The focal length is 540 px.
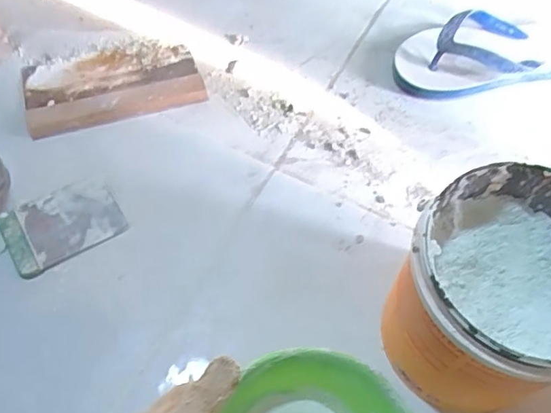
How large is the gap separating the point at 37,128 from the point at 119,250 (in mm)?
195

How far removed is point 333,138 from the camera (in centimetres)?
61.7

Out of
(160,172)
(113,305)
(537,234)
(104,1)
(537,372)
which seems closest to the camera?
(537,372)

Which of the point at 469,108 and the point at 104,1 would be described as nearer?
the point at 469,108

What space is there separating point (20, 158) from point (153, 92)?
0.178 m

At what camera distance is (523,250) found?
0.432m

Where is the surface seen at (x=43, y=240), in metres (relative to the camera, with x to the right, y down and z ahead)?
(-0.236, 0.034, 0.552)

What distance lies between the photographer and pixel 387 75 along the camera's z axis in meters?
0.651

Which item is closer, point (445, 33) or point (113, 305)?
point (113, 305)

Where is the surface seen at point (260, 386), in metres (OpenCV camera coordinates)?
(-0.011, 0.137, 0.404)

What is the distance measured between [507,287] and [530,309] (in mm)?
24

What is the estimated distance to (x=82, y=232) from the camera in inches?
21.59

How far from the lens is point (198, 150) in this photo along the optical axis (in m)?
0.611

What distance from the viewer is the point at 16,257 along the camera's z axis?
1.750 ft

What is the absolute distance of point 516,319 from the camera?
0.416 metres

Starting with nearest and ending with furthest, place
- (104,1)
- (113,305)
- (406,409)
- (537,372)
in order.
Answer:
(537,372), (406,409), (113,305), (104,1)

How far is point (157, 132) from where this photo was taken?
24.46 inches

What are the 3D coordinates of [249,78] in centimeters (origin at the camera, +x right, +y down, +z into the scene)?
(-3.1, -15.5, 66.0)

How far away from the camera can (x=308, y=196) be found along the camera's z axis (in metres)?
0.570

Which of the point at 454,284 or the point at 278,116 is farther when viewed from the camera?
the point at 278,116

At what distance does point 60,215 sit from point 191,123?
176mm

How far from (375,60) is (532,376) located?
0.439m

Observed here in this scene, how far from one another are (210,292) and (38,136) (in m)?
0.278
